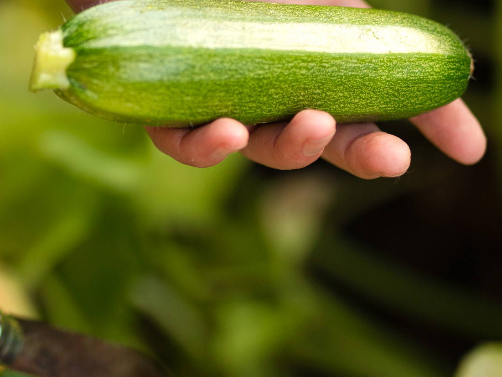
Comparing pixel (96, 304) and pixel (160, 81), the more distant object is pixel (96, 304).
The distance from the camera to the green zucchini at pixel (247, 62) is 472 mm.
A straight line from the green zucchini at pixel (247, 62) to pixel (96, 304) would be 280 mm long.
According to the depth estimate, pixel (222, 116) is 477 mm from the camera.
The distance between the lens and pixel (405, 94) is 492 mm.
